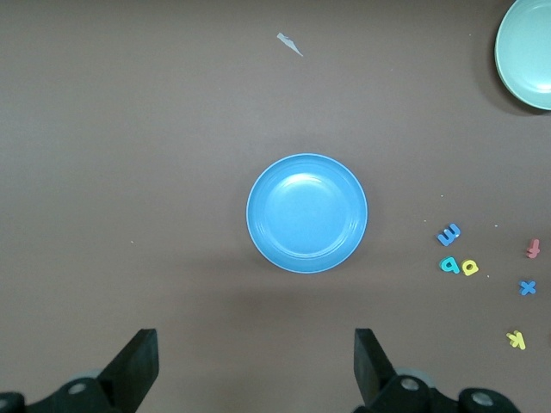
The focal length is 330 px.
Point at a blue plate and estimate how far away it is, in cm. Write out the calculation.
Location: (306, 206)
Edge pixels: (264, 255), (349, 171)
Apparent size = sqrt((349 - 264)**2 + (255 - 171)**2) = 120 px
True size ~ 19.6 cm
Depth = focal length * true size / apparent size = 330 * 19.6 / 120 = 53.9 cm
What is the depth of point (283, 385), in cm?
59.6
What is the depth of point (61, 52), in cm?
55.4
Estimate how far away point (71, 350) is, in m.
0.60
